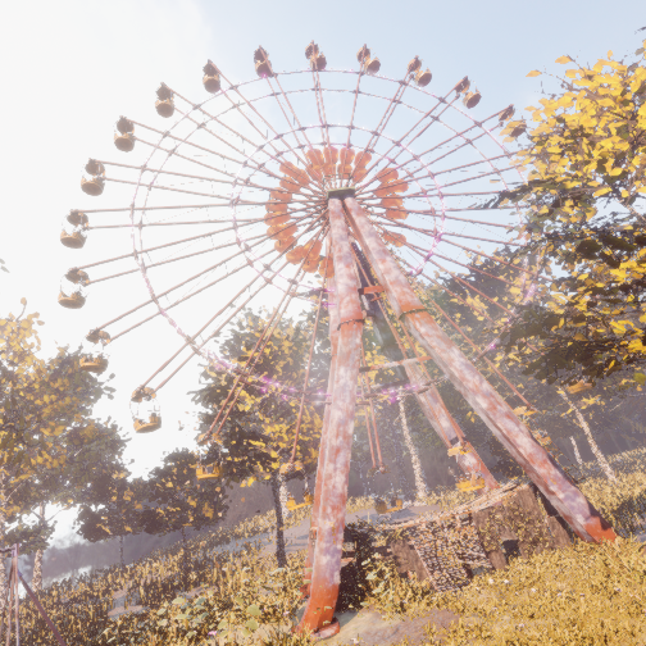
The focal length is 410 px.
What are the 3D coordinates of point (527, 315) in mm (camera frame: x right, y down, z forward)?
(8017, -281, 16557)

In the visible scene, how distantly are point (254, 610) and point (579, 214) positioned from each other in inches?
846

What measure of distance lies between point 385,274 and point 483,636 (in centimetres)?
2025

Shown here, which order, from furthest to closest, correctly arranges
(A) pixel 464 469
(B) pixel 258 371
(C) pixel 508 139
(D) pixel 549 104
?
(B) pixel 258 371
(A) pixel 464 469
(C) pixel 508 139
(D) pixel 549 104

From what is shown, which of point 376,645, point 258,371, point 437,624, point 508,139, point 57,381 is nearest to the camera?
point 376,645

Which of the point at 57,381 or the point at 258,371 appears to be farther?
the point at 57,381

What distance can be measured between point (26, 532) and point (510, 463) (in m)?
51.2

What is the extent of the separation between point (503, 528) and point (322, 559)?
35.2ft

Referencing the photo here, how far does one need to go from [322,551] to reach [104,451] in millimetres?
42827

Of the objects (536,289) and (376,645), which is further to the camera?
(536,289)

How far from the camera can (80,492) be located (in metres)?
54.8

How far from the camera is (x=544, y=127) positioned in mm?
17932

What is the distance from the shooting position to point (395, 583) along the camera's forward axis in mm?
19032

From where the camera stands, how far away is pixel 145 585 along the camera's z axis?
37.7 metres

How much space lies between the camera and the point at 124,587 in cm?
3986

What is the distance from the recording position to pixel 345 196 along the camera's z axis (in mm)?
32705

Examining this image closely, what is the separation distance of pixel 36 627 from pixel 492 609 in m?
33.2

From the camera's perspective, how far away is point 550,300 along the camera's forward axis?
1690 centimetres

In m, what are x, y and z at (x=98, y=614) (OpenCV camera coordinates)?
(-17.67, 22.83, 31.35)

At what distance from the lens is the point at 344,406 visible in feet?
77.1

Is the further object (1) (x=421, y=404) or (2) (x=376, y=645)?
(1) (x=421, y=404)

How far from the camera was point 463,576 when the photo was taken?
2234cm

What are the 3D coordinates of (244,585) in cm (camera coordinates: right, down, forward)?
(-588, 1936, 3006)
